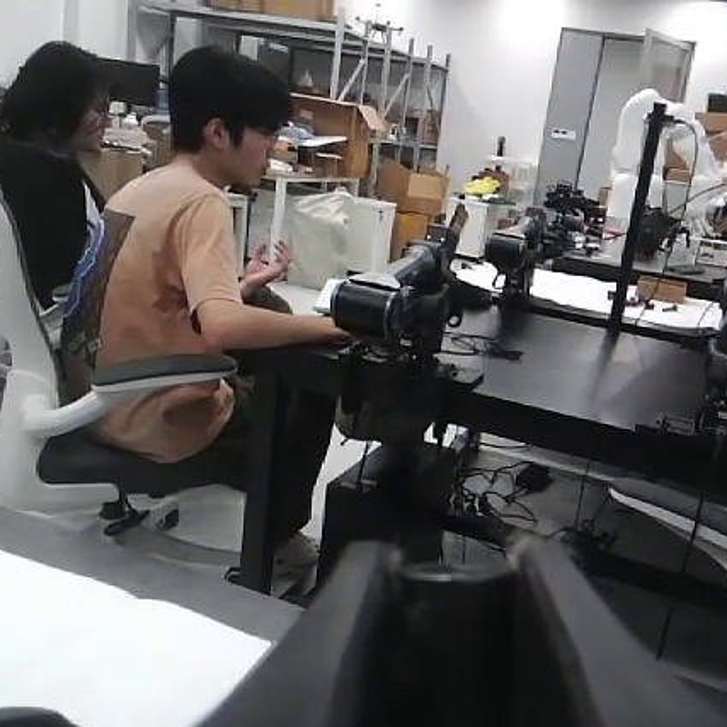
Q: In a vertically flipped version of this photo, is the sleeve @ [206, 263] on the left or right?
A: Left.
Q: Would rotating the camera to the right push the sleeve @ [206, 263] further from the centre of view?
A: Yes.
